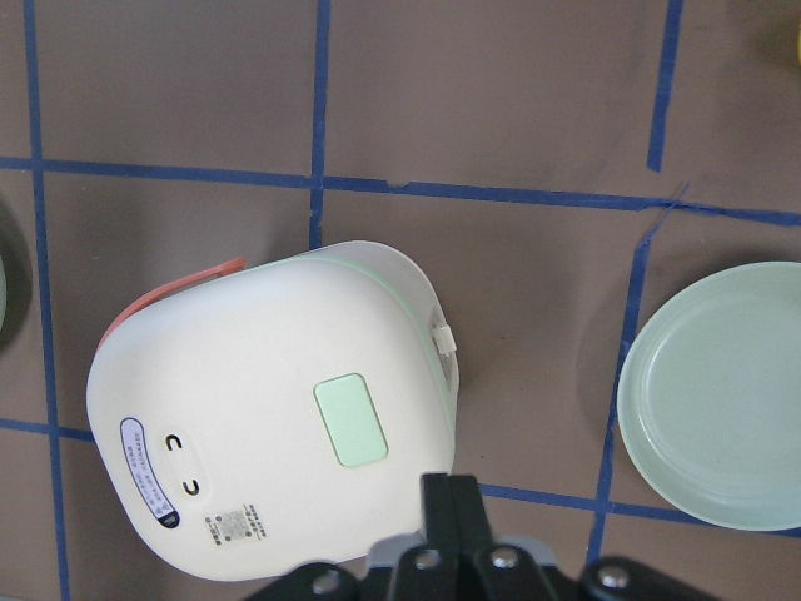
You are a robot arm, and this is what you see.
Please tell me how long the button at pixel 343,397 is. No need to be exact. Write numbers in words.
Four centimetres.
Compared to 1 centimetre, is the button at pixel 343,397 wider?
Yep.
At what distance from the camera does the button at pixel 343,397 appear? No need to be exact. Write numbers in words.
Twenty-eight centimetres.
